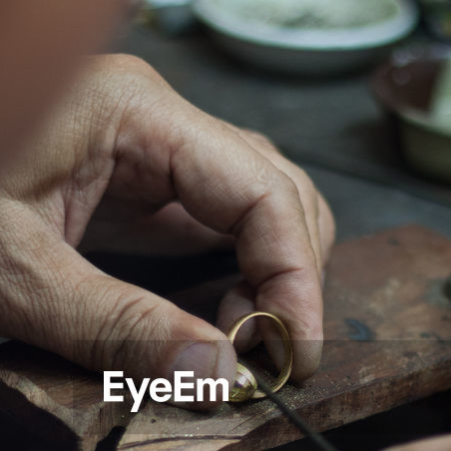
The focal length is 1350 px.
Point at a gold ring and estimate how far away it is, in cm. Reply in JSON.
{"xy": [246, 375], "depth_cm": 33.0}
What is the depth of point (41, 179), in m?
0.355
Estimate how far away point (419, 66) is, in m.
0.515
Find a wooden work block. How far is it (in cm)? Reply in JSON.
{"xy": [346, 385], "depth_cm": 34.1}
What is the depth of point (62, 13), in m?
0.217
